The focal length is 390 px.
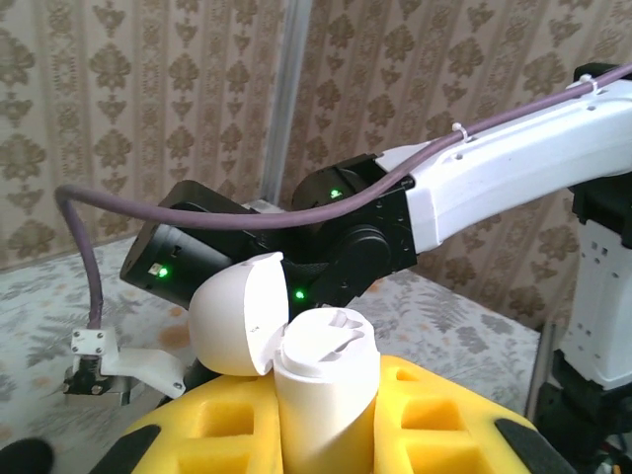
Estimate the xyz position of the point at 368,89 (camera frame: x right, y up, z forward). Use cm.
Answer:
(10.9, 32.6, 84.5)

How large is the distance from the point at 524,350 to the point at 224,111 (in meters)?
0.760

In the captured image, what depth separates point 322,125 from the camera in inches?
36.83

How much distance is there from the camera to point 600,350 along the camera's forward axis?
15.38 inches

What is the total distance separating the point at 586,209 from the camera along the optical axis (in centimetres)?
34.1

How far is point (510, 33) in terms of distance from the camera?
2.214 feet

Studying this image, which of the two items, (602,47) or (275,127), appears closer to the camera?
(602,47)

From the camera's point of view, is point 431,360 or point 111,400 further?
point 431,360

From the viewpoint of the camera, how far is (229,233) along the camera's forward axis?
22.3 centimetres

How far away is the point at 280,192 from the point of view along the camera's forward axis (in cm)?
106.6

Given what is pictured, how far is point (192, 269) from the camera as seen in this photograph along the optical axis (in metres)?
0.218

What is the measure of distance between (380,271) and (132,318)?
17.44 inches

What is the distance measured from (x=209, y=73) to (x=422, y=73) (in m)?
0.429

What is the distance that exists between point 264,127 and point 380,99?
12.08 inches

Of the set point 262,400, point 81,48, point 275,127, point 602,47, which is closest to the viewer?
point 262,400

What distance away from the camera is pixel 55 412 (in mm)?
397

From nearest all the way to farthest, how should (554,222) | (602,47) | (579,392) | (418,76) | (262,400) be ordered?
(262,400) → (579,392) → (602,47) → (554,222) → (418,76)

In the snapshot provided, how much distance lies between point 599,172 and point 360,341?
27.1 cm

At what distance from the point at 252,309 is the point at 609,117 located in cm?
27.4

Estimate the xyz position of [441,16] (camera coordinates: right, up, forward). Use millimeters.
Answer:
(233, 422, 726)

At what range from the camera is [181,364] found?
0.866ft

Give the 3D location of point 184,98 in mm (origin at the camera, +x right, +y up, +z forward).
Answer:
(-264, 272, 746)

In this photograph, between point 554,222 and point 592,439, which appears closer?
point 592,439
